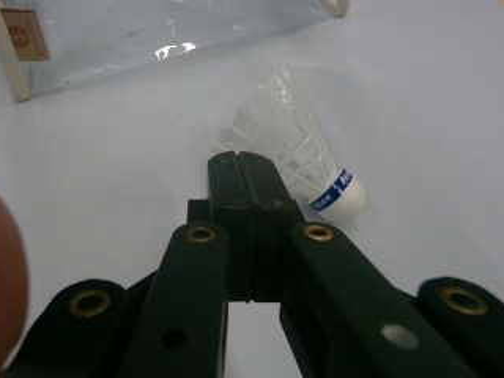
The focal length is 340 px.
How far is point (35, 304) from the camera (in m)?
0.167
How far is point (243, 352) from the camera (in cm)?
15.7
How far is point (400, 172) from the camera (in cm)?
20.0
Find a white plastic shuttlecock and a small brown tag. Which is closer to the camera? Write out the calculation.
White plastic shuttlecock: pixel (306, 163), depth: about 16.8 cm
Small brown tag: pixel (25, 32), depth: about 19.4 cm
Depths: 16.8 < 19.4
Closer: white plastic shuttlecock
